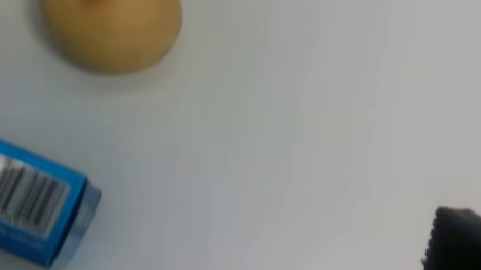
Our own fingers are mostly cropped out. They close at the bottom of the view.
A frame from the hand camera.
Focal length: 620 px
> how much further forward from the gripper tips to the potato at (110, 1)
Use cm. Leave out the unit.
19.6
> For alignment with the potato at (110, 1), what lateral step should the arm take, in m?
left 0.032
